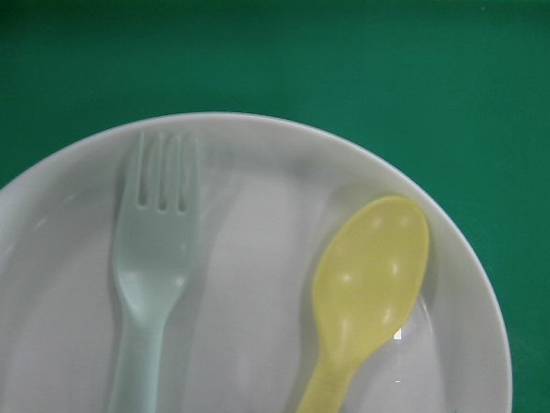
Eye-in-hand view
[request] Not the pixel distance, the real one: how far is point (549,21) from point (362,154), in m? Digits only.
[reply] 0.090
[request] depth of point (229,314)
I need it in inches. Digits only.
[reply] 5.8
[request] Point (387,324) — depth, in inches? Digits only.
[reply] 5.6
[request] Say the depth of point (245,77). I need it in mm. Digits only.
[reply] 146
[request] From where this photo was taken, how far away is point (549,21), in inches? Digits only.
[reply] 6.1
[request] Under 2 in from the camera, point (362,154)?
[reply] no
